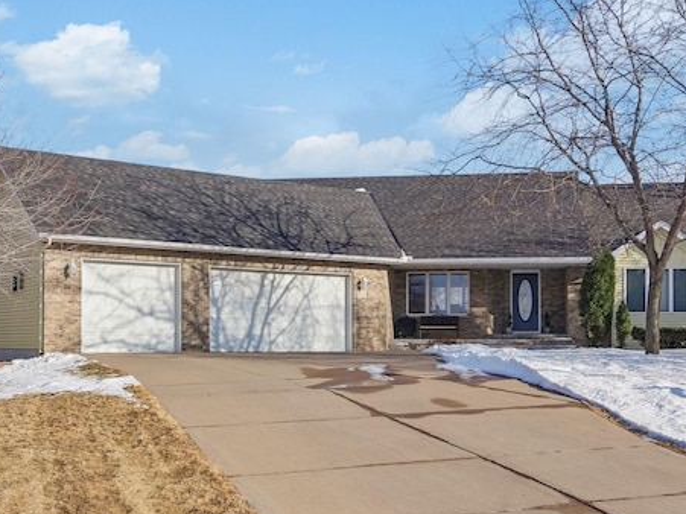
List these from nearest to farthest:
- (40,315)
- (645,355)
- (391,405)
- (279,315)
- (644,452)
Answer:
1. (644,452)
2. (391,405)
3. (645,355)
4. (40,315)
5. (279,315)

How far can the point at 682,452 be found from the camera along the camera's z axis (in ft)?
25.4

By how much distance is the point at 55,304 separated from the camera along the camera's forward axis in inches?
668

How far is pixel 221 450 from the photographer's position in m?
7.51

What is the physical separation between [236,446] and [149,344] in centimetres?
1120

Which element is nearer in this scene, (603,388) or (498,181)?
(603,388)

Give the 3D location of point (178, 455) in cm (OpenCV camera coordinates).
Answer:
(-146, 177, 733)

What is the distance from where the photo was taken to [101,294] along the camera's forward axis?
17.8m

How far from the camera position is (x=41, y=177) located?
54.8 feet

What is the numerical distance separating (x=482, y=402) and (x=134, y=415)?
13.6 feet

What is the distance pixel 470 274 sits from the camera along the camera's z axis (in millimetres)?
24321

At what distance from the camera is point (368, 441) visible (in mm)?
7967

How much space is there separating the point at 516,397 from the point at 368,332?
11.7 m

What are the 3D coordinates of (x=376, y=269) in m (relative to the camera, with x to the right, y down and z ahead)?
(0.92, 0.36, 22.48)

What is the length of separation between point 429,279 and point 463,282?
1.00 metres

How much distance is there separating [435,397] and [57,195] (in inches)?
410

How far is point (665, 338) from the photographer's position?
21.6 m

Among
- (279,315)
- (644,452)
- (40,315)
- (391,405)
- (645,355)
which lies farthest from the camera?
(279,315)

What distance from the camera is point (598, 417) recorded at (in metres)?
9.18

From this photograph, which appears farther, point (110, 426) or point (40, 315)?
point (40, 315)

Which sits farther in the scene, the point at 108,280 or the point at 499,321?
the point at 499,321

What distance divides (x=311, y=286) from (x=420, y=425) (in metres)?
12.7

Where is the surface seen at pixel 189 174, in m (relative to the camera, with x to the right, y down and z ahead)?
(-4.30, -2.32, 23.16)
